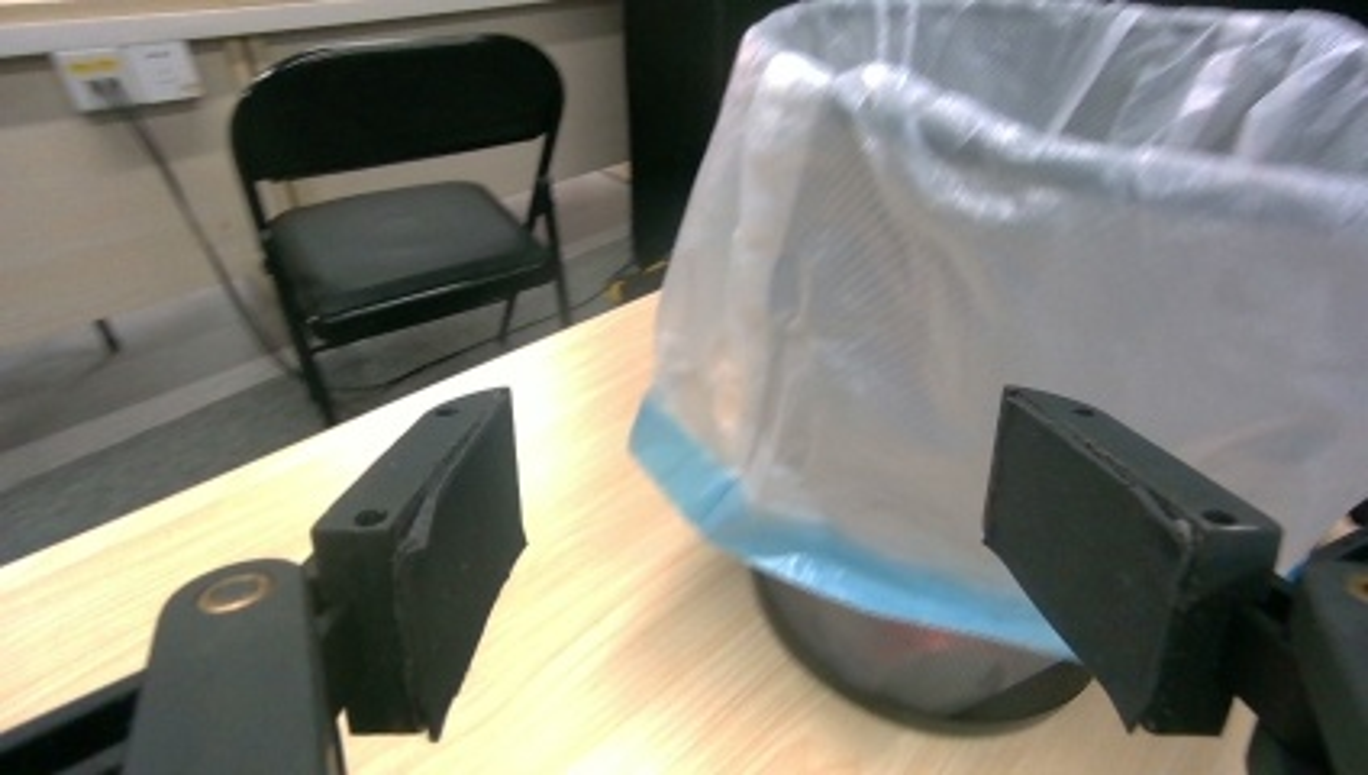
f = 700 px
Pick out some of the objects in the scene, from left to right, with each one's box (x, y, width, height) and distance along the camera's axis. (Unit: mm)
white power outlet box: [52, 42, 151, 71], 1117 mm
black folding chair: [232, 36, 339, 387], 1081 mm
clear plastic bag: [632, 0, 736, 656], 175 mm

